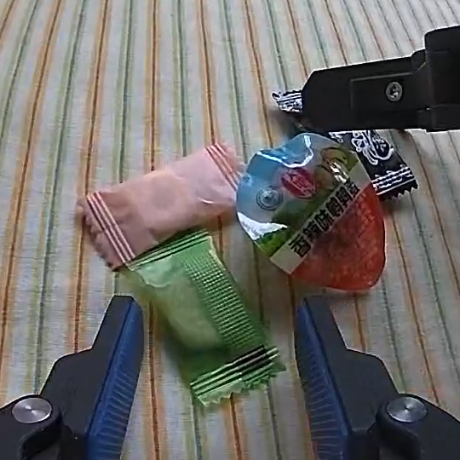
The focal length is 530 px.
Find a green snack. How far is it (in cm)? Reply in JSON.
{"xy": [227, 353], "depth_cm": 12.4}
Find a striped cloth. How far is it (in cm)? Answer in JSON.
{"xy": [70, 49], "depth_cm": 17.7}
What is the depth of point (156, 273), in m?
0.132
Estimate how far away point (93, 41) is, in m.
0.181
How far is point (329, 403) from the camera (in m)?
0.085
